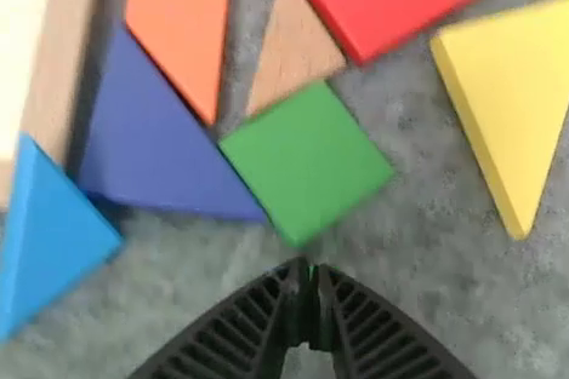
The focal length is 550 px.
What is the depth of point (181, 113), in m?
0.142
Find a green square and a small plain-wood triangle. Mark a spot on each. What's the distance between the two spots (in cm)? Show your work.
Green square: at (306, 158), depth: about 14.8 cm
Small plain-wood triangle: at (291, 49), depth: about 15.4 cm
Gap across the image: about 3.1 cm
Depth gap = 15.4 - 14.8 = 0.6 cm
Straight-line distance = sqrt(gap across the image^2 + depth gap^2) = sqrt(3.1^2 + 0.6^2) = 3.2 cm
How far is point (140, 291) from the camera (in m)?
0.138
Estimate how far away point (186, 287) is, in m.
0.141
